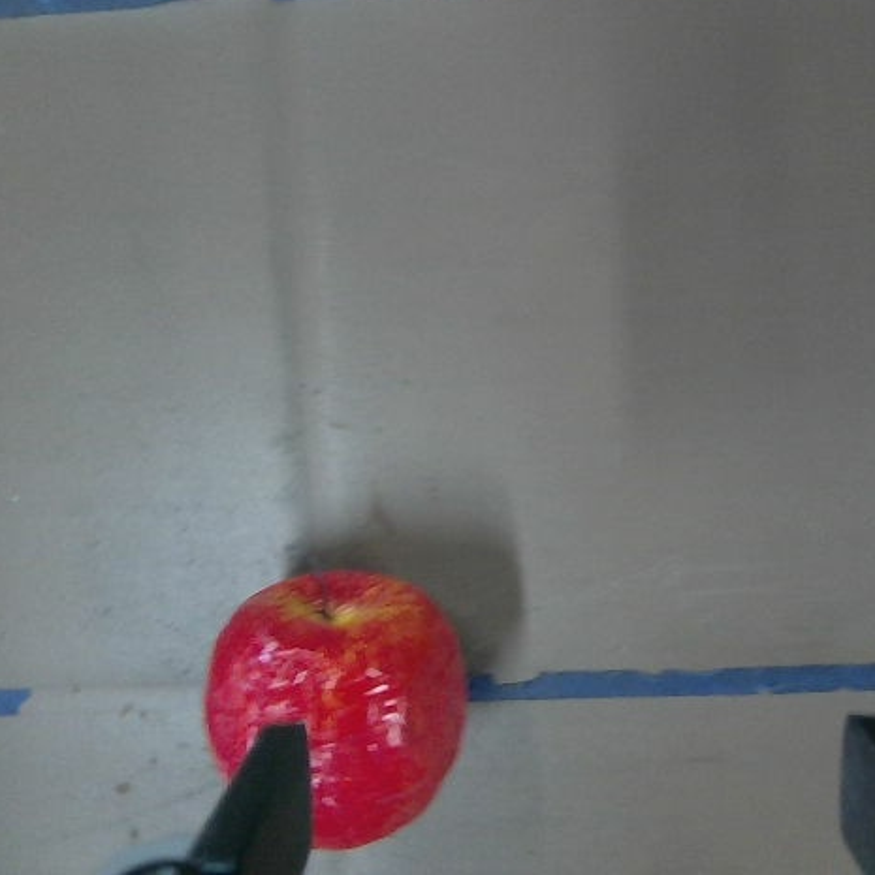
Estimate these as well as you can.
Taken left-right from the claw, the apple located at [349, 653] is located six centimetres left.
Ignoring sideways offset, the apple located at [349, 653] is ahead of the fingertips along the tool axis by eight centimetres.
